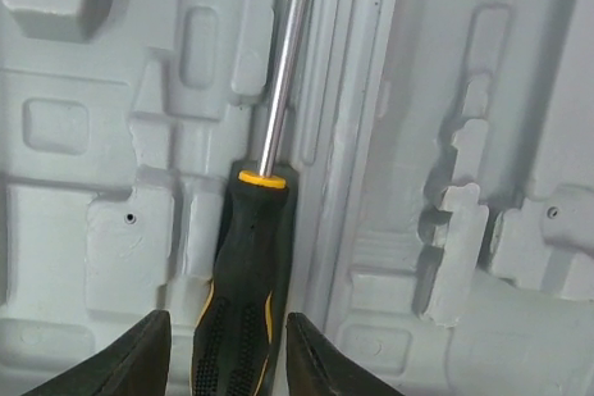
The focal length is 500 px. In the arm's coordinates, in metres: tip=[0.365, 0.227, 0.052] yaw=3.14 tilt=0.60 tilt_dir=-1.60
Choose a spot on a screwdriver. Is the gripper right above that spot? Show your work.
Screwdriver: pixel (233, 338)
Going straight down, the gripper lands at: (227, 321)
Gap right in the image ~ 0.002 m
Gap up in the image ~ -0.006 m
Image right, in the arm's axes = (cos(yaw), sin(yaw)) = (cos(3.14), sin(3.14)) = (-1.000, 0.002)
Image up, in the arm's axes = (-sin(yaw), cos(yaw)) = (-0.002, -1.000)
Move = gap right * image right + gap up * image up = 0.002 * (-1.000, 0.002) + (-0.006) * (-0.002, -1.000) = (-0.002, 0.006) m
Target = tip + move = (0.365, 0.227) + (-0.002, 0.006) = (0.363, 0.233) m
Length of the move = sqrt((-0.002)**2 + 0.006**2) = 0.006 m
Lined up (within 0.02 m)? 0.006 < 0.02, so yes
